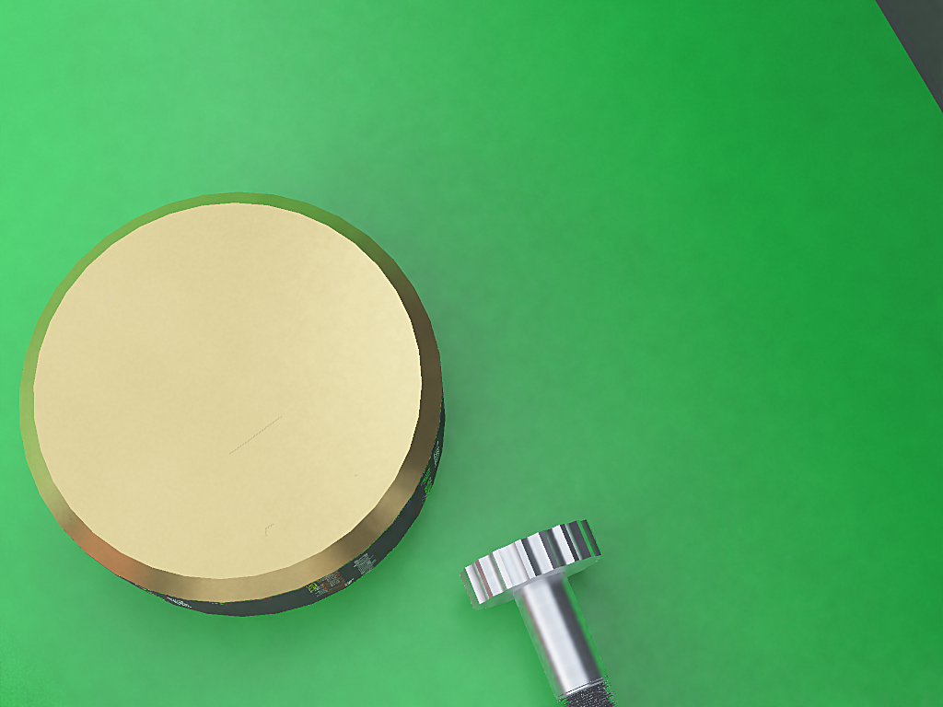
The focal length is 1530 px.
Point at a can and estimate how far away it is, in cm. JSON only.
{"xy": [235, 403], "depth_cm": 30.2}
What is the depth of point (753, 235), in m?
0.348
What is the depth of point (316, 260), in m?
0.310
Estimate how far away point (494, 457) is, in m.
0.334
